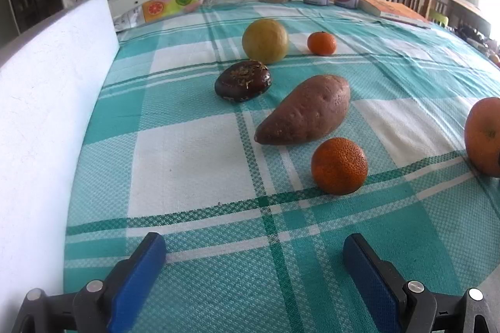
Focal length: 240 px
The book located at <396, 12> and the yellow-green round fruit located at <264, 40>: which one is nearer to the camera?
the yellow-green round fruit
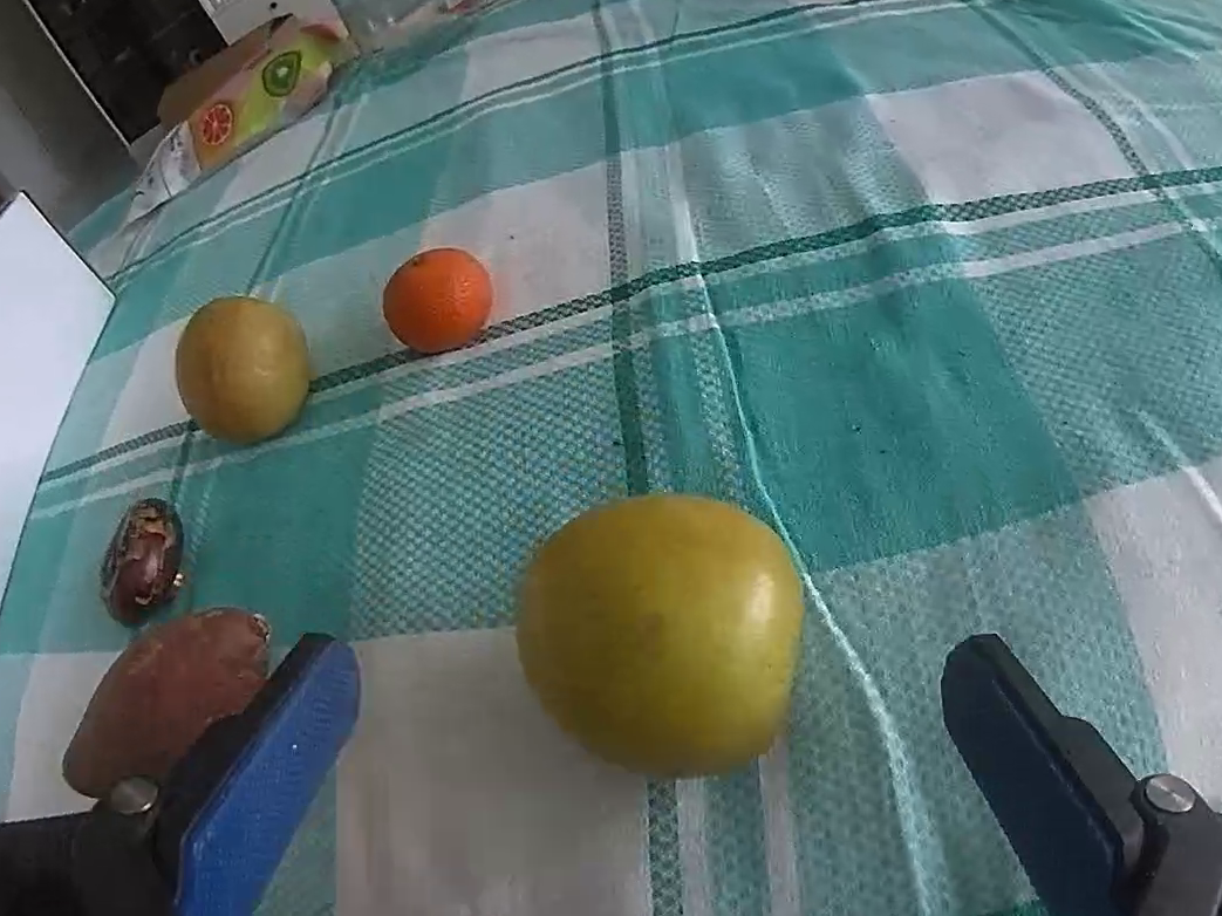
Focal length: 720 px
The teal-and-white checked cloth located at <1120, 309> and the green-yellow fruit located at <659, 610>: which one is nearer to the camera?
the green-yellow fruit
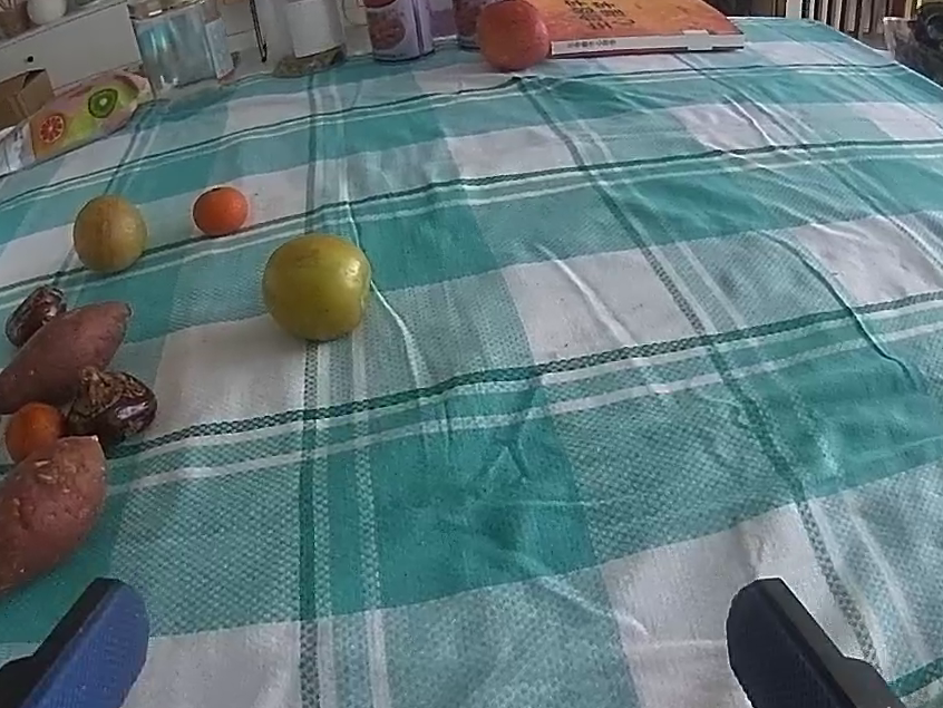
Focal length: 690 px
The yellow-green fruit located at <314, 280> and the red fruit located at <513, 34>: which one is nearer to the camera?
the yellow-green fruit
